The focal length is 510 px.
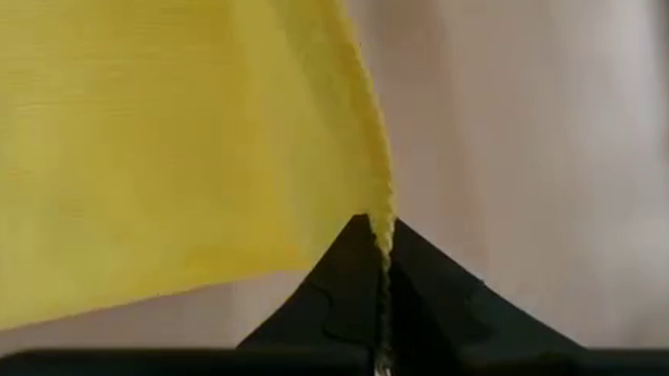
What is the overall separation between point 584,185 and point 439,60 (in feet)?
0.460

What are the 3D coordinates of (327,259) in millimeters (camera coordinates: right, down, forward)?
(-1, 11, 81)

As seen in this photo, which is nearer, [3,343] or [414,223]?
[3,343]

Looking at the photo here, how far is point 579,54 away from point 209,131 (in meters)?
0.254

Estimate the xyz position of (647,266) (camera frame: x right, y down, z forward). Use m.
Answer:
(0.226, 0.056, 0.372)

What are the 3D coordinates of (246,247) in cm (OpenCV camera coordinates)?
(-3.7, 2.4, 21.7)

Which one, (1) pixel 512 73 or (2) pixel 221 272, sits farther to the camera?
(1) pixel 512 73

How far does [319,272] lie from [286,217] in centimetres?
14.6

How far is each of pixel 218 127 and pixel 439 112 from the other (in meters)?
0.124

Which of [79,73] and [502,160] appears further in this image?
[502,160]

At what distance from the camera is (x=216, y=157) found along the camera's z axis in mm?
209

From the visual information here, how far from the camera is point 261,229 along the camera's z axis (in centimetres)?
21.9

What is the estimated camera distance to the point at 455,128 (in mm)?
281

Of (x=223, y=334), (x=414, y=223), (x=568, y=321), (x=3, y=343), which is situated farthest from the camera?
(x=568, y=321)

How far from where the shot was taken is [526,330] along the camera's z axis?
62 mm

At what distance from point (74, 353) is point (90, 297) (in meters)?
0.178

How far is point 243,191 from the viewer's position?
0.703 feet

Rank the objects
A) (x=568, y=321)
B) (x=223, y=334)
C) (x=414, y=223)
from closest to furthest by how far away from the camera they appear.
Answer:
1. (x=223, y=334)
2. (x=414, y=223)
3. (x=568, y=321)

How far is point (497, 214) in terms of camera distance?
298mm

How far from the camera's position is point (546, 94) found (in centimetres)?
31.5

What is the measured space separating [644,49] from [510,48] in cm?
14.0

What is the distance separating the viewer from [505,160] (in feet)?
0.985

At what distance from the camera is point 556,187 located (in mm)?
322
